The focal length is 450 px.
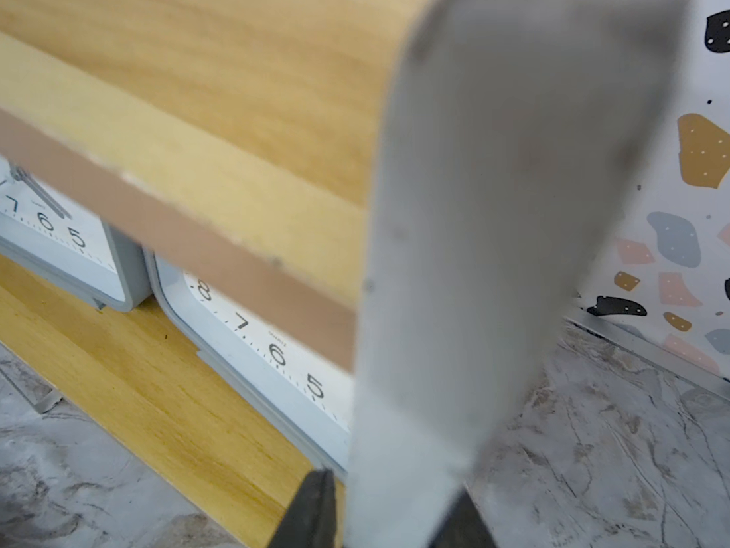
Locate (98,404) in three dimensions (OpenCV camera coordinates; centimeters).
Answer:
(-12.0, 5.4, 21.1)

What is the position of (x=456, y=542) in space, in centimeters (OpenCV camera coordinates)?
(1.5, 3.9, 7.3)

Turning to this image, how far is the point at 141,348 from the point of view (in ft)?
0.750

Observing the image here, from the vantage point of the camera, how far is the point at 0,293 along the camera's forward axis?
24.3cm

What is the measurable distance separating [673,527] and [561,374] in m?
0.128

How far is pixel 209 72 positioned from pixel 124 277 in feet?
0.584

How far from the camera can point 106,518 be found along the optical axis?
330mm

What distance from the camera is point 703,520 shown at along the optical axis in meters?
0.350

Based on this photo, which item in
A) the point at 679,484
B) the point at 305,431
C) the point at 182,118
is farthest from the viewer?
the point at 679,484

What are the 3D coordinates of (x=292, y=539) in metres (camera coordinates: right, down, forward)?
(-0.011, 0.040, 0.077)

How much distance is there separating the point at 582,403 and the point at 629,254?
143mm

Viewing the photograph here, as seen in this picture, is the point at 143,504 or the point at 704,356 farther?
the point at 704,356

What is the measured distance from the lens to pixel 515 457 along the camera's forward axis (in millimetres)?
370

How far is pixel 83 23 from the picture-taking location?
7.2 centimetres

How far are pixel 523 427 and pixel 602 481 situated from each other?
0.224 feet

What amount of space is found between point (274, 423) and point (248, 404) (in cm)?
1.6

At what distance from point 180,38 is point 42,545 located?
369mm

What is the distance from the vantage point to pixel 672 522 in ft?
1.142

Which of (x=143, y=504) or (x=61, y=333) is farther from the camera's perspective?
(x=143, y=504)

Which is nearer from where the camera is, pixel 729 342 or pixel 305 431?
pixel 305 431

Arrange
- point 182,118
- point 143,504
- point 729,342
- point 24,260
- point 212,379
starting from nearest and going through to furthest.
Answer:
1. point 182,118
2. point 212,379
3. point 24,260
4. point 143,504
5. point 729,342

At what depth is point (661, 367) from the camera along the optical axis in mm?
440

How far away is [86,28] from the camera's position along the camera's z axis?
71mm
